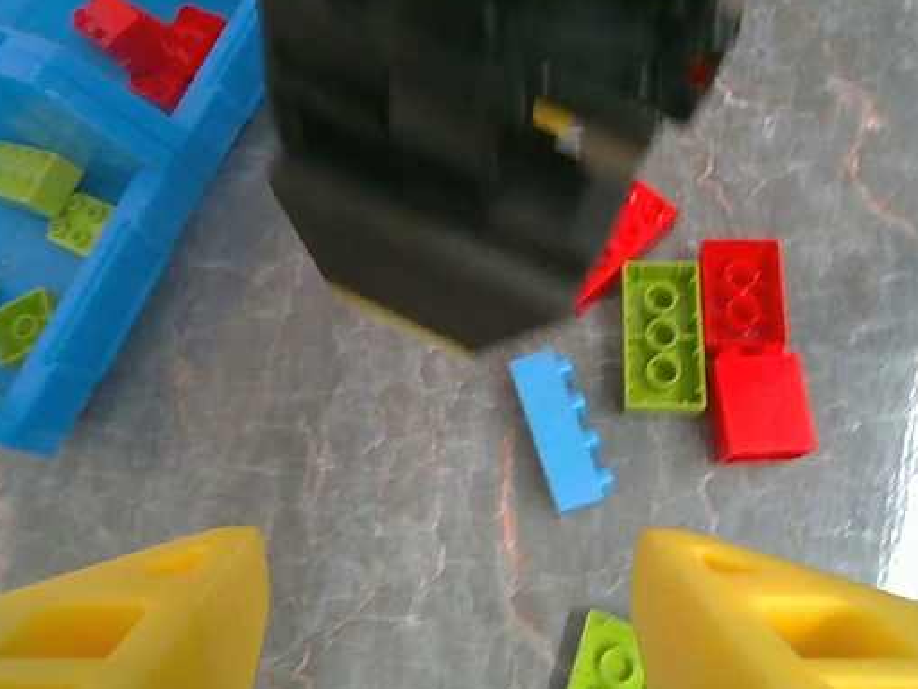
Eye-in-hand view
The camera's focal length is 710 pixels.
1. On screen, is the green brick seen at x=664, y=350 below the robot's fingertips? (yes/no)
No.
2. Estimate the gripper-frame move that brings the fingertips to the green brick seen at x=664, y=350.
9.1cm right / 7.7cm down / 19.0cm forward.
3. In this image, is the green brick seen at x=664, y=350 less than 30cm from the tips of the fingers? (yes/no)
Yes.
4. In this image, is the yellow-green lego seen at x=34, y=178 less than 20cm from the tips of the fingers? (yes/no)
No.
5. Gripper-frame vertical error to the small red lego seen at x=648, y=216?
3.3cm down.
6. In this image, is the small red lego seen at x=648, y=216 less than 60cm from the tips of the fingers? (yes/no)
Yes.
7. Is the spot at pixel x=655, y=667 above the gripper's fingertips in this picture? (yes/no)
No.
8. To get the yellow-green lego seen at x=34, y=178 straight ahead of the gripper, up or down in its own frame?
Down.
